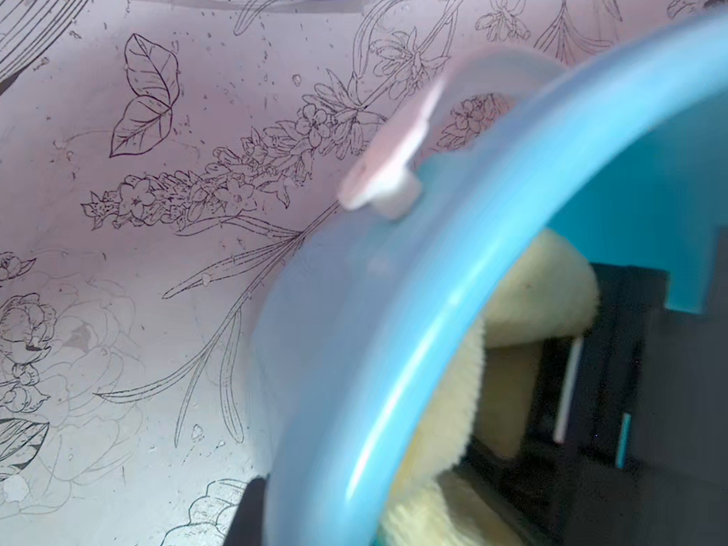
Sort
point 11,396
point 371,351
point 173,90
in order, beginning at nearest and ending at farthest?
point 371,351 < point 11,396 < point 173,90

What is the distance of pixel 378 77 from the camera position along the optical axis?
28.3 centimetres

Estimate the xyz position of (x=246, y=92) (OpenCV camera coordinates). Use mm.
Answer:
(-69, -98, 254)

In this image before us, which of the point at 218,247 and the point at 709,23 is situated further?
the point at 218,247

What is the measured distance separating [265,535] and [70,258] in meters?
0.207

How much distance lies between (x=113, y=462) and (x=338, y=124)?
0.211 meters

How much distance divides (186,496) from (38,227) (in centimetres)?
15.0

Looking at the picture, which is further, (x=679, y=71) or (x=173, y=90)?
(x=173, y=90)

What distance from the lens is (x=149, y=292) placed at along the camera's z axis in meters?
0.233

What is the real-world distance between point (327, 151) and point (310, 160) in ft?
0.039

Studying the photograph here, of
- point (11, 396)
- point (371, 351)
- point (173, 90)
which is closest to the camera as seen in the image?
point (371, 351)

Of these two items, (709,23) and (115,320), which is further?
(115,320)

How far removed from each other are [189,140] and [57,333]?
0.381 feet

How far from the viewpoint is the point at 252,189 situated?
253mm

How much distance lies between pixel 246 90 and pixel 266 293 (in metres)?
0.109

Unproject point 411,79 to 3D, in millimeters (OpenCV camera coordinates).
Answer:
(27, -114, 290)

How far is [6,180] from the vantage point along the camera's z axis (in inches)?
8.29

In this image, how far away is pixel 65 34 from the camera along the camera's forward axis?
222 millimetres

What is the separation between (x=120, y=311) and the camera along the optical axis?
0.228m

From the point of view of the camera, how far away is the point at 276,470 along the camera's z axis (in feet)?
0.239

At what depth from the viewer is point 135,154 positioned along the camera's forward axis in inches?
9.15

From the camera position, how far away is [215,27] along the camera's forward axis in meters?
0.250

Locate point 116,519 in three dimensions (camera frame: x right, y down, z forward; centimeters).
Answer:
(-12.5, 11.5, 22.4)
